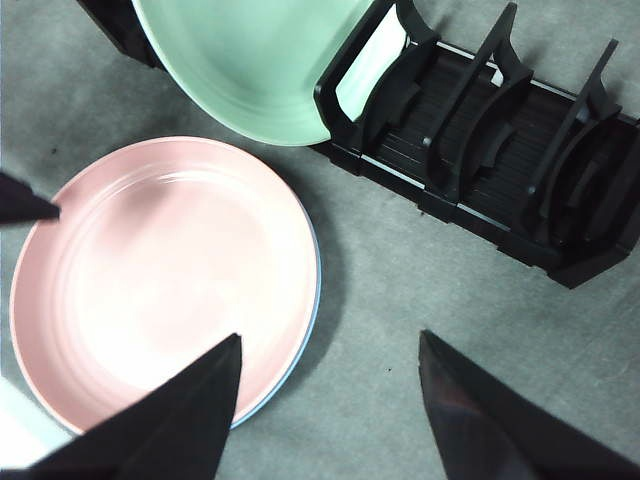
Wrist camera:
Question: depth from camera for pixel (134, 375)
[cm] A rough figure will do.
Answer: 30 cm.

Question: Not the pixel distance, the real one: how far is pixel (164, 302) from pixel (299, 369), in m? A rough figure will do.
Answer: 0.10 m.

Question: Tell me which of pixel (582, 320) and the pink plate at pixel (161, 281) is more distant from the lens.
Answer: The pink plate at pixel (161, 281).

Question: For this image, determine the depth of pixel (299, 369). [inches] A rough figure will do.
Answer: 11 in.

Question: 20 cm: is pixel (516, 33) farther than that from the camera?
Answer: Yes.

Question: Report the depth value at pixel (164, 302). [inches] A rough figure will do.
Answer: 12 in.

